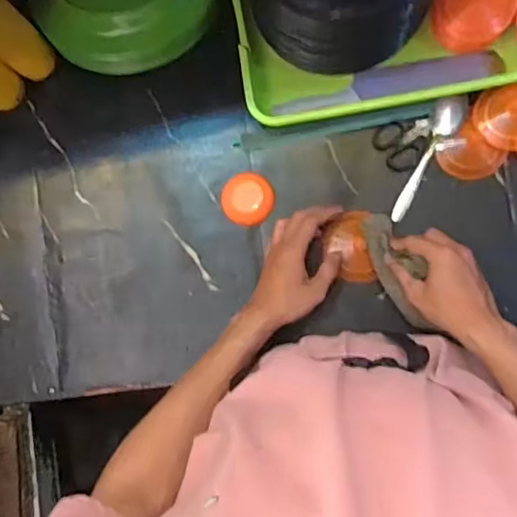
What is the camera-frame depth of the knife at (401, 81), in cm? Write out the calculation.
Opposite edges: (276, 106), (503, 66)
Actual size parallel to the image plane ≈ 27.9 cm
Apparent size = √((503 − 276)² + (106 − 66)²) = 230 px
Focal length ≈ 540 px
Depth = focal length × actual size / apparent size = 540 × 27.9 / 230 = 65.5 cm
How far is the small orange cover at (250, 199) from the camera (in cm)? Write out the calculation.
Opposite edges: (247, 171), (247, 227)
Actual size parallel to the image plane ≈ 7.1 cm
Apparent size = 227 − 171 = 56 px
Depth = focal length × actual size / apparent size = 540 × 7.1 / 56 = 68.5 cm
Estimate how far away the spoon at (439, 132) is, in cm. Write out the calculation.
Opposite edges: (464, 96), (390, 221)
Actual size parallel to the image plane ≈ 17.5 cm
Apparent size = √((464 − 390)² + (221 − 96)²) = 145 px
Depth = focal length × actual size / apparent size = 540 × 17.5 / 145 = 65.2 cm
